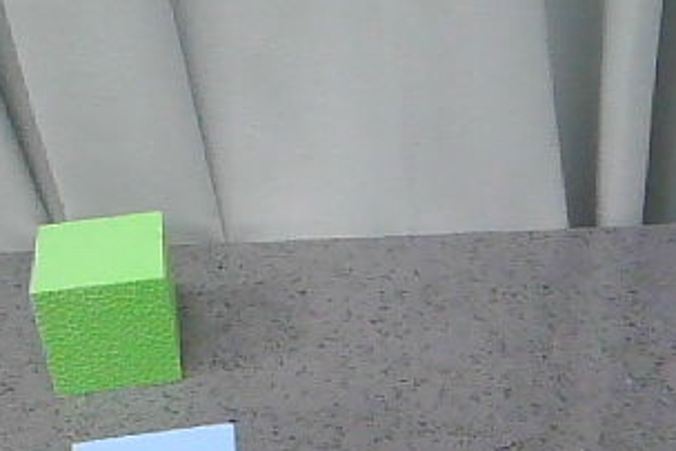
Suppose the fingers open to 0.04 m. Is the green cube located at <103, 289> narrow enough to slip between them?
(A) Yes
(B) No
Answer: B
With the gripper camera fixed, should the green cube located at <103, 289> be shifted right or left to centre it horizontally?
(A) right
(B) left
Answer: A
